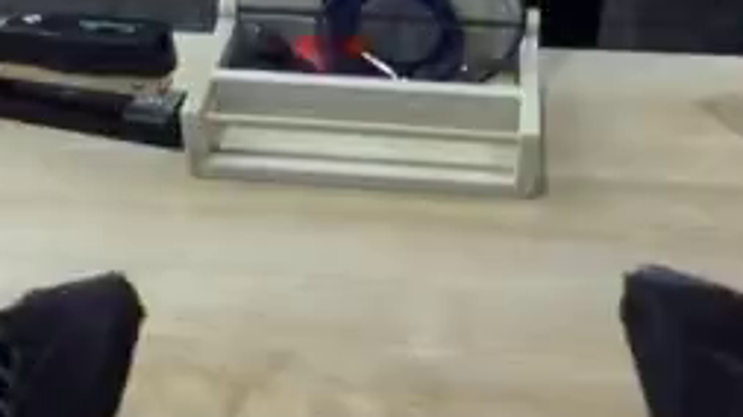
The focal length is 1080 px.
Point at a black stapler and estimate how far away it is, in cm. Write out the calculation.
Location: (71, 71)
Endpoints: (37, 121), (57, 14)
Size in the image = √((57 − 37)² + (121 − 14)²) = 109 px
True size ≈ 6.3 cm
Distance from the camera = focal length × true size ÷ size in the image = 1080 × 6.3 ÷ 109 = 62.4 cm
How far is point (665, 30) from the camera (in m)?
2.37
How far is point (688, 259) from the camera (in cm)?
52.7
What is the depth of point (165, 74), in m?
0.58
